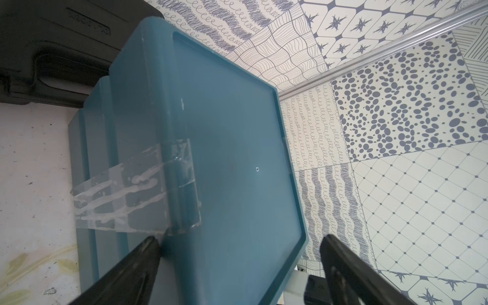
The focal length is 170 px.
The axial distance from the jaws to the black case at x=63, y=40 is 16 cm.
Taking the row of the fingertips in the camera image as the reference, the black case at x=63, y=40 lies above it.
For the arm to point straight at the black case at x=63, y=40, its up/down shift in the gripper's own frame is 10 cm up.
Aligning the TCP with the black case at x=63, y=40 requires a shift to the left.
